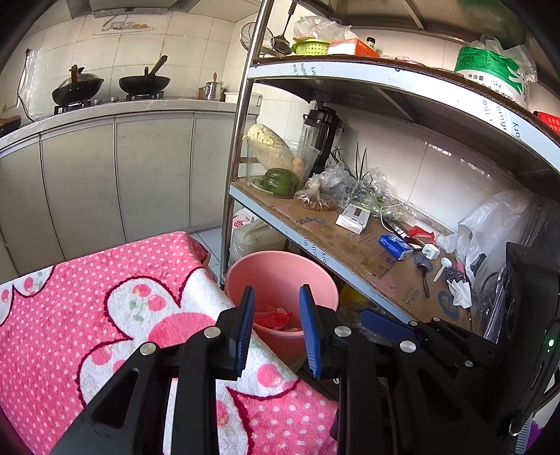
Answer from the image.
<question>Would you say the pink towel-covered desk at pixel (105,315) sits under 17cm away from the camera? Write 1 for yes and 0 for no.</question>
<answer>0</answer>
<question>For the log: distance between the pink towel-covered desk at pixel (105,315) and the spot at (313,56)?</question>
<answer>approximately 61.7cm</answer>
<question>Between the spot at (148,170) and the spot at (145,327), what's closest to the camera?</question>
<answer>the spot at (145,327)</answer>
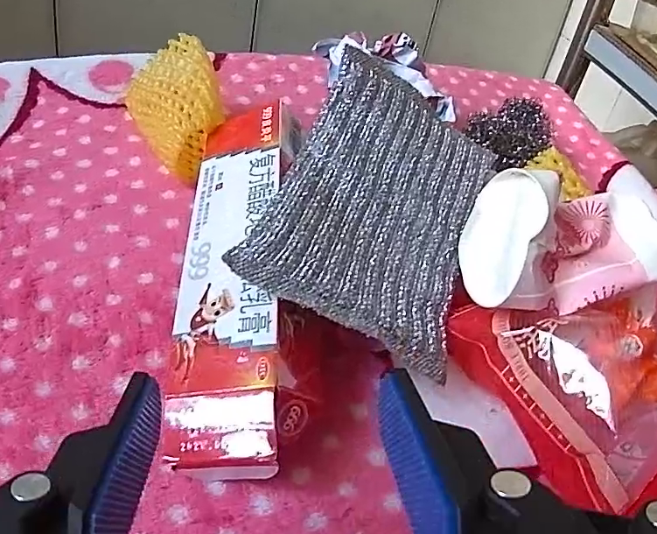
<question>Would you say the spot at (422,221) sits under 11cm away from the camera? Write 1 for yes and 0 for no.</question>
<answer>0</answer>
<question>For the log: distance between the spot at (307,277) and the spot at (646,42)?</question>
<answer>approximately 66.3cm</answer>
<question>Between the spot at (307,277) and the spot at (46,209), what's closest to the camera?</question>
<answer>the spot at (307,277)</answer>
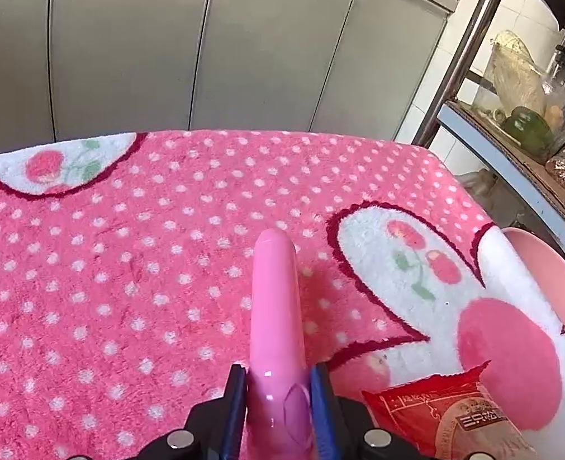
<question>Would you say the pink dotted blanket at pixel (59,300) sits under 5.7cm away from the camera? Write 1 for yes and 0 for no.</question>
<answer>0</answer>
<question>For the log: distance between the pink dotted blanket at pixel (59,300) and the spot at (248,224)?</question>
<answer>approximately 11.9cm</answer>
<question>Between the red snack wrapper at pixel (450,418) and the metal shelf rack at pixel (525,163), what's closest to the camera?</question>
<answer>the red snack wrapper</answer>
